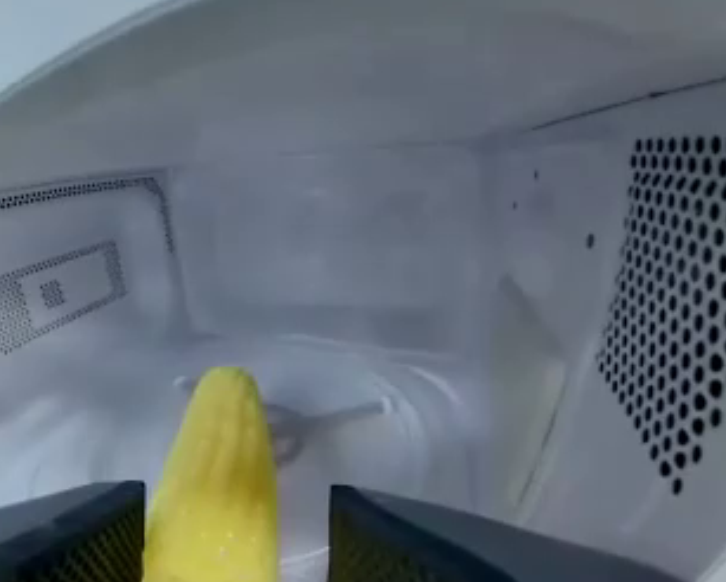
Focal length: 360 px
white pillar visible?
no
Relative to the camera, is the corn farther off than point (x=315, y=221)?
no
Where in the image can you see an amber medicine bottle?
no amber medicine bottle visible
